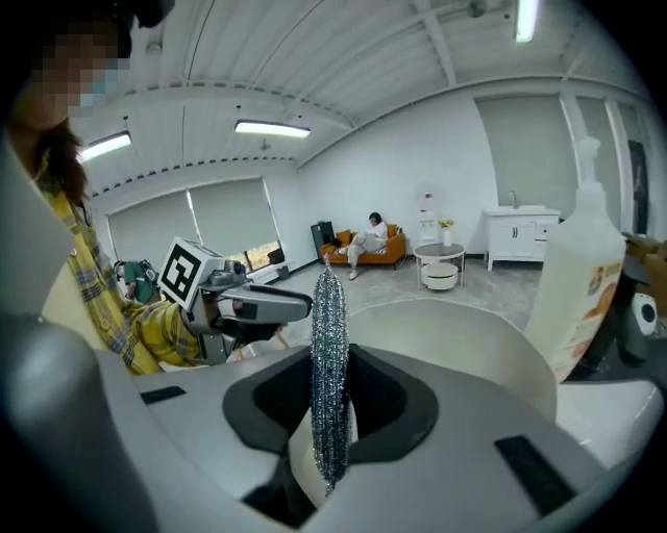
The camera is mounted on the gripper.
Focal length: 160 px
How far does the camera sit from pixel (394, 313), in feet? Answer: 0.9
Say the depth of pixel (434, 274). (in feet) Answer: 5.3
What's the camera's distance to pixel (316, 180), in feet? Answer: 11.6
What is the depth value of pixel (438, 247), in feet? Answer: 5.4
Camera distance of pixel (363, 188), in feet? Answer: 9.4
